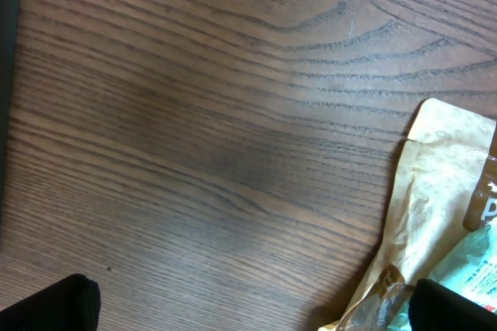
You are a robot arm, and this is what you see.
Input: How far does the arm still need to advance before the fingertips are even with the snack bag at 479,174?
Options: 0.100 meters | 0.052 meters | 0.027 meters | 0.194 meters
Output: 0.100 meters
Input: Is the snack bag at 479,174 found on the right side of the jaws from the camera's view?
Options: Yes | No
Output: Yes
